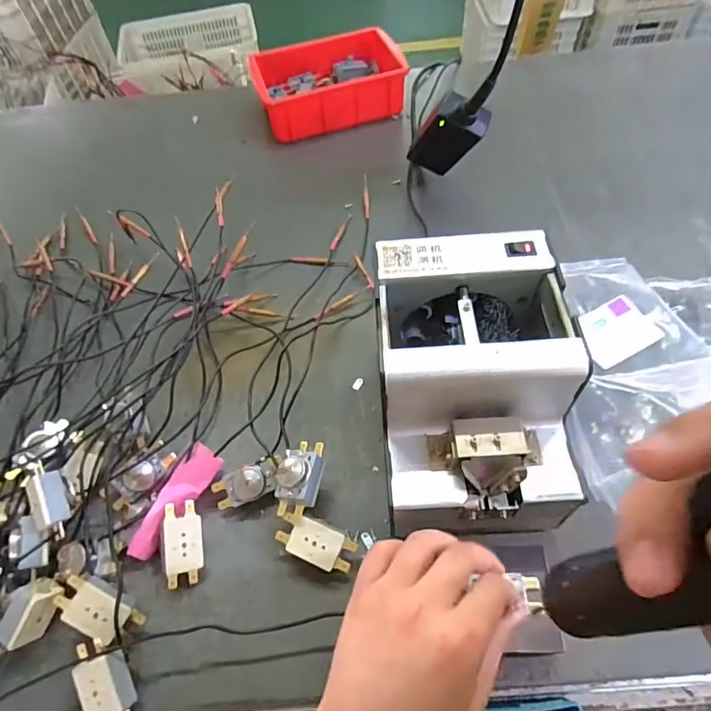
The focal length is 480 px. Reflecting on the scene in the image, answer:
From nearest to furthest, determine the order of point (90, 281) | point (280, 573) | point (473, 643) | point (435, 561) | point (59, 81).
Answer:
point (473, 643) → point (435, 561) → point (280, 573) → point (90, 281) → point (59, 81)

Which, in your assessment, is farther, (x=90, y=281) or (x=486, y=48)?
(x=486, y=48)

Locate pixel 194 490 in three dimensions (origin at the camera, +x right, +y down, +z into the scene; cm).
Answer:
(-12.7, 10.7, 38.2)

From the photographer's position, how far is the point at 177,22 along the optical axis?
6.290 feet

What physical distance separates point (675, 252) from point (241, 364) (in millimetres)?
472

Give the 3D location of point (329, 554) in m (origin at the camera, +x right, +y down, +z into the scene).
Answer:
(-0.019, 0.145, 0.353)

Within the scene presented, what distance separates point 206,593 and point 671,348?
40.7cm

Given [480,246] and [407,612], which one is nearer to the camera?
[407,612]

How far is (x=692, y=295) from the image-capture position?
1.480ft

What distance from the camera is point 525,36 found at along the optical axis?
988 mm

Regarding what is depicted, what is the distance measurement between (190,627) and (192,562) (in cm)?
4.3

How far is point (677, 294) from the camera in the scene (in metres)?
0.457

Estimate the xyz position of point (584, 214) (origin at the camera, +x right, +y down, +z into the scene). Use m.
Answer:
(0.265, -0.163, 0.558)

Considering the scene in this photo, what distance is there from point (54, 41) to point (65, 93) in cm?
19.7

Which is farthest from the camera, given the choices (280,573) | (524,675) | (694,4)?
(694,4)

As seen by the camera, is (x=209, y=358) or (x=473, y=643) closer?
(x=473, y=643)

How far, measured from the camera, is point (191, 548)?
363mm

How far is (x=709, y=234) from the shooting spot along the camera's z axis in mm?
520

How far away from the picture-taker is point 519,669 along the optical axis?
0.325 meters

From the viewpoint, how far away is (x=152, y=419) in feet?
1.475

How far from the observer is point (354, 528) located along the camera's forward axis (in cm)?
38.5

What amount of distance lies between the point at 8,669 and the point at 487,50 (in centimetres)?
196.4

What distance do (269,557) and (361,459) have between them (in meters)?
0.108
